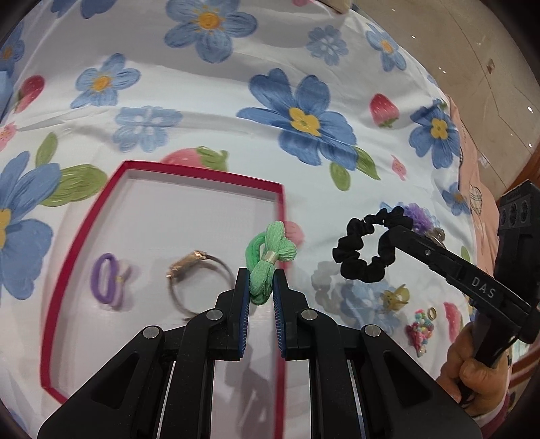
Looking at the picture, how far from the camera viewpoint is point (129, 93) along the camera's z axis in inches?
10.46

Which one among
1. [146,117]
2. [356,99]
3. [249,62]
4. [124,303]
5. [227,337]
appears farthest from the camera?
[356,99]

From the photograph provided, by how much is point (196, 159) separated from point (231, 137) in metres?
0.073

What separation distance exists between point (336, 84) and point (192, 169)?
0.420m

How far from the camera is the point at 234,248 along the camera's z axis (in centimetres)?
21.7

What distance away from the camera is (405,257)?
28.3cm

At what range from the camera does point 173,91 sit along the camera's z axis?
0.989ft

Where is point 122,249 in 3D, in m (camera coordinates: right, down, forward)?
(-0.143, 0.028, 0.181)

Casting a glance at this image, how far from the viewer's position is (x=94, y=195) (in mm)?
204

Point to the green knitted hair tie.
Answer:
(268,257)

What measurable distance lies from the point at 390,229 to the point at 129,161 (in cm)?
30.3

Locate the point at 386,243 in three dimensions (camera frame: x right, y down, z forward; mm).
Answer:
(113, 19, 162)

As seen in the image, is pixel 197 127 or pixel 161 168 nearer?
pixel 161 168

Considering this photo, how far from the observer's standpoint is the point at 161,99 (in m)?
0.290

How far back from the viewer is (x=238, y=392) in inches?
5.20

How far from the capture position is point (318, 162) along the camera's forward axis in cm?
34.2

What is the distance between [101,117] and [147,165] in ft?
0.500
